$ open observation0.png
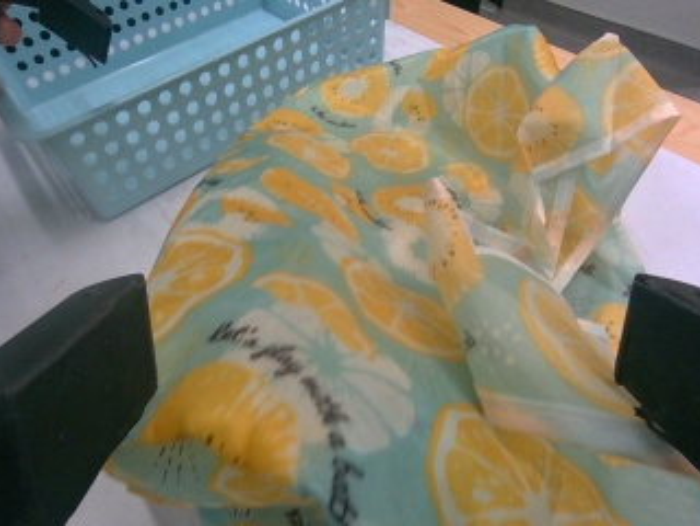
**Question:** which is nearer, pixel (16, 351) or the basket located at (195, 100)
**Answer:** Pixel (16, 351)

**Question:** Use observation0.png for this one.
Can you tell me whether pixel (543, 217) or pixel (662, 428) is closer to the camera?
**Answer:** Pixel (662, 428)

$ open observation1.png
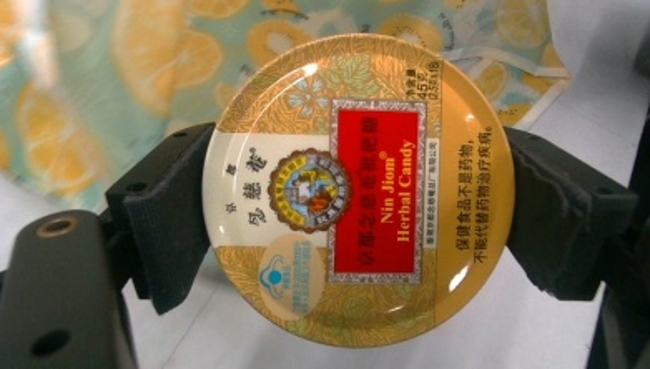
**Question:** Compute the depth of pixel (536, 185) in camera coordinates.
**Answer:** 0.071m

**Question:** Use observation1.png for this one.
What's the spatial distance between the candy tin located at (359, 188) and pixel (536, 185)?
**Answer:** 0.035m

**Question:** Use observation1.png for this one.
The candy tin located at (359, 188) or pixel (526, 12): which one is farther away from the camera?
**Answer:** Pixel (526, 12)

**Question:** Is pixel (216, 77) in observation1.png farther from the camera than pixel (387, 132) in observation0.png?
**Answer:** No

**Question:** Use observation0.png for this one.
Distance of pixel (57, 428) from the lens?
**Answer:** 0.060m

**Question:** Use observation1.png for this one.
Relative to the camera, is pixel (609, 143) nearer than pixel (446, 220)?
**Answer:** No

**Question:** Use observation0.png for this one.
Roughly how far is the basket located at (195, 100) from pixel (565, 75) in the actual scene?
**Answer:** 0.227m

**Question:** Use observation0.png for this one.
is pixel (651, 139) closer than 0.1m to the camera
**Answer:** No

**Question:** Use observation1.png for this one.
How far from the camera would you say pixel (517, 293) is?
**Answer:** 0.213m

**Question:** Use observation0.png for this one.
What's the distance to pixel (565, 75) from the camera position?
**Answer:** 0.227m

